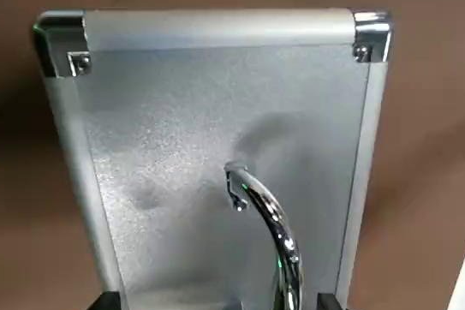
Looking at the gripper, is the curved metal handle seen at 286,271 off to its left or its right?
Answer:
right
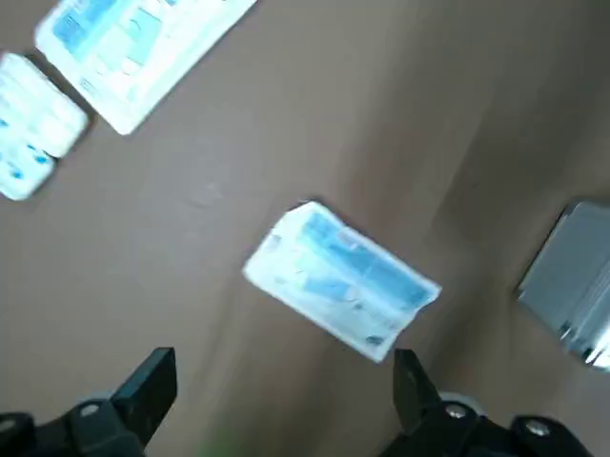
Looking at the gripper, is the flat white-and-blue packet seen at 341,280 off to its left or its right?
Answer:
right
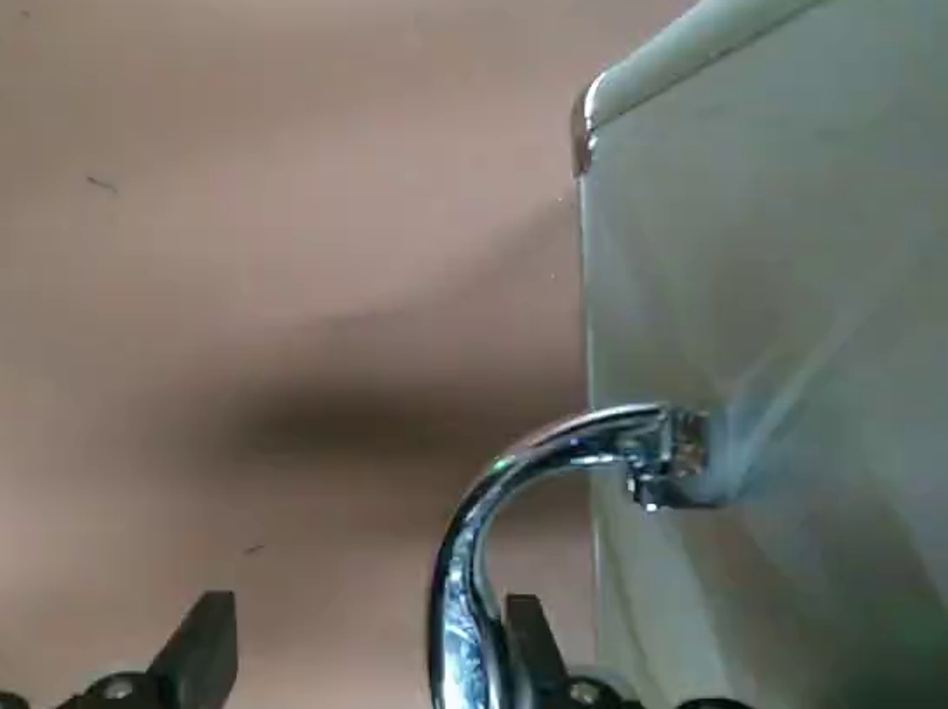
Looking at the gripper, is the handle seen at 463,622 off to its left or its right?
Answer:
right
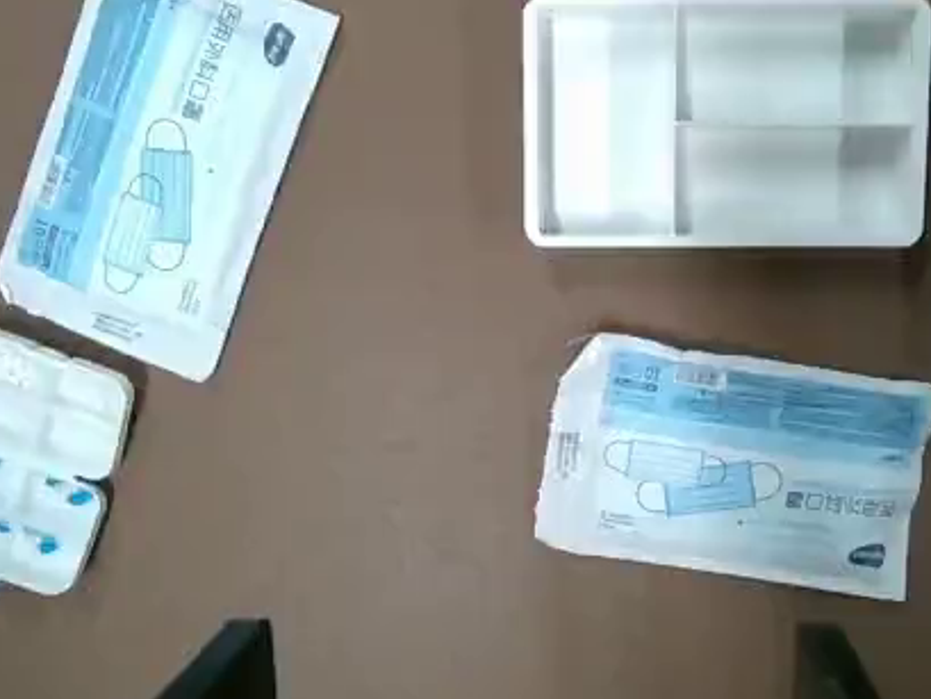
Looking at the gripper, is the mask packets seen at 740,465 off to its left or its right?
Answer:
right
